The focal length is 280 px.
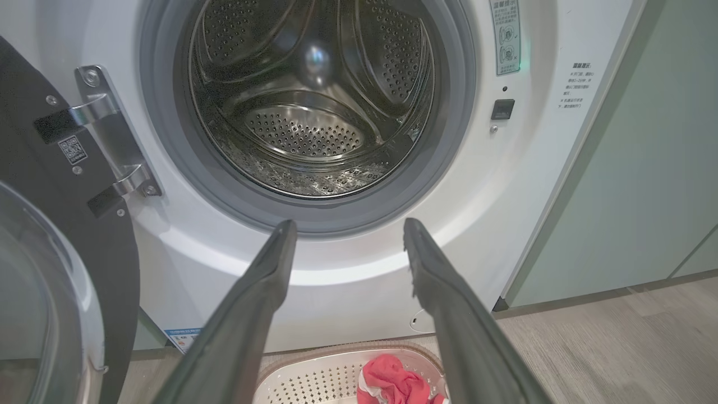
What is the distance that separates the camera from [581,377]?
0.52 meters

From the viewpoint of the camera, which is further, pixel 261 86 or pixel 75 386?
pixel 261 86

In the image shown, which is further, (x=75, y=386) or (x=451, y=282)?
(x=75, y=386)

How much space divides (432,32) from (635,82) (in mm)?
239

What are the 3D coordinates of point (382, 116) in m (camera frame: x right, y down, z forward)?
(0.065, -0.198, 0.699)

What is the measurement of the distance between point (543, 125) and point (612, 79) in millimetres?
89

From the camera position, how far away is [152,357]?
58.1 centimetres

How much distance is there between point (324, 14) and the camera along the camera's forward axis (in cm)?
56.6

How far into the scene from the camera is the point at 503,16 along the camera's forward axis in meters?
0.25

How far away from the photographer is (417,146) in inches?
14.57

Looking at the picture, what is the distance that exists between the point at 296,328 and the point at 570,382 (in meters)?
0.54

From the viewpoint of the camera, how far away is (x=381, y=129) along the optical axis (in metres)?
0.72

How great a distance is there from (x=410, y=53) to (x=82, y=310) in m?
0.66

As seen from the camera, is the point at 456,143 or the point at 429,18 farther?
the point at 456,143

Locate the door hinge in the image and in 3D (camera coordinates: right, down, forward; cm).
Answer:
(106,139), at (-24.4, -5.4, 26.2)

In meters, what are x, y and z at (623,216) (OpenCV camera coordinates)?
(0.427, 0.034, 0.426)

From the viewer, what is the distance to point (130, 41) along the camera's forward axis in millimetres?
228

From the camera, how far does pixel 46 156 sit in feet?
0.66
